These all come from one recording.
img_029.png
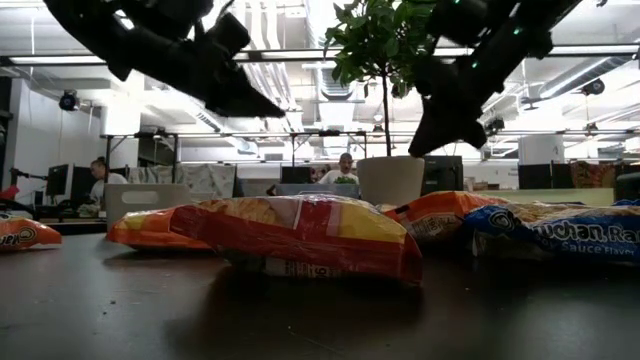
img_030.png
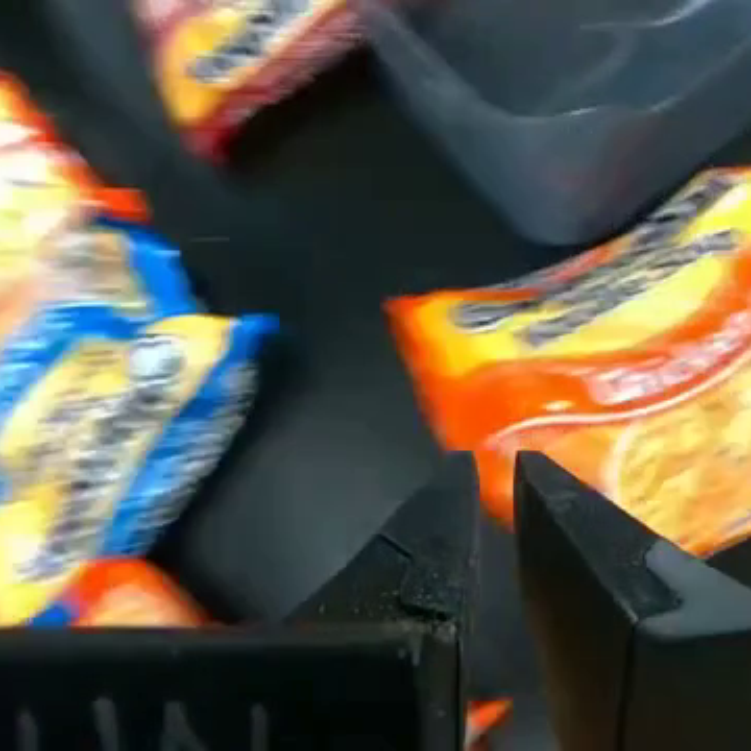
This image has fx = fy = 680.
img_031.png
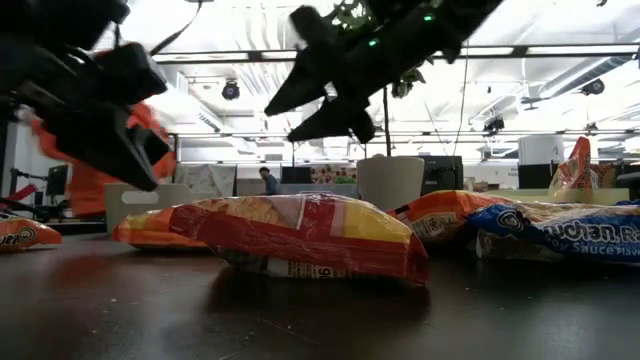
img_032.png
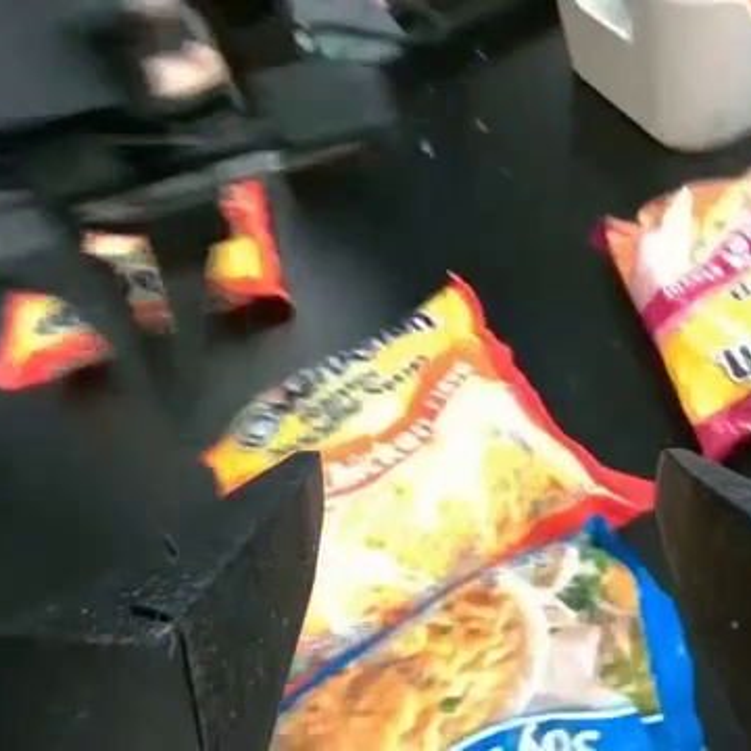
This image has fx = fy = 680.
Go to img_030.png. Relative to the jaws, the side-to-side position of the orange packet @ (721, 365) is 63 millimetres right.
